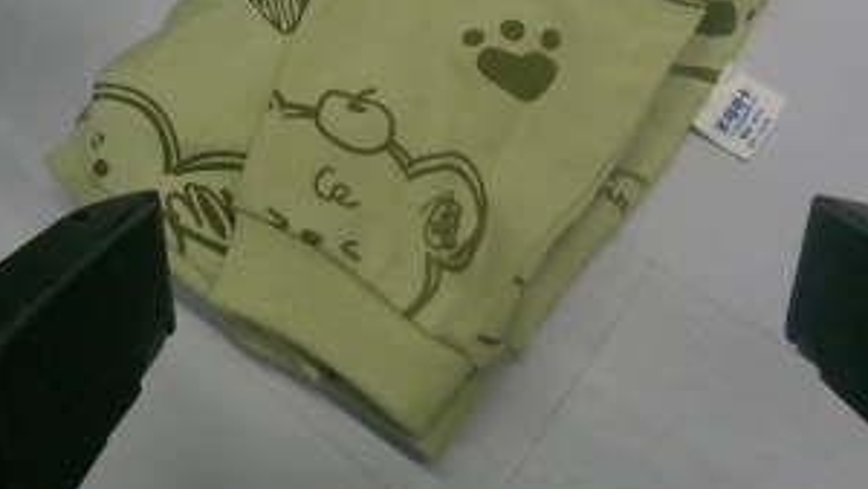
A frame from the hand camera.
Measure the width of the small white tag from the image. Give it in centimetres. -> ~2.0 cm
Let me know the depth of the garment. Give it in centimetres. -> ~18.0 cm
distance camera the small white tag
Give it in centimetres. -> ~19.2 cm
